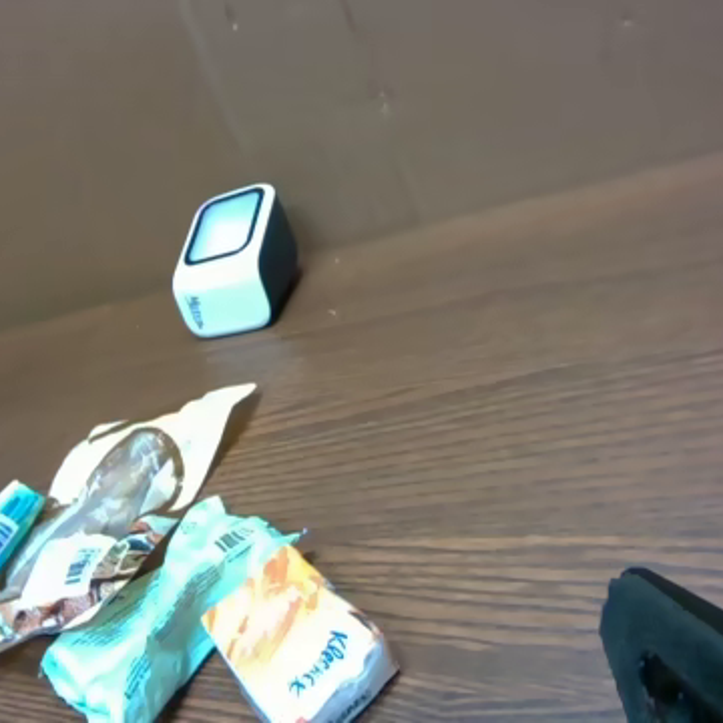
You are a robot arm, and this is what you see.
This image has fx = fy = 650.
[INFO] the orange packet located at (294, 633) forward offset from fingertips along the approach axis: 11.7 cm
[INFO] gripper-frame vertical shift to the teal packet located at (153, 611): down by 15.8 cm
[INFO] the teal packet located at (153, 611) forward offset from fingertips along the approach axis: 15.1 cm
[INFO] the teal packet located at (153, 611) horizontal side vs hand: left
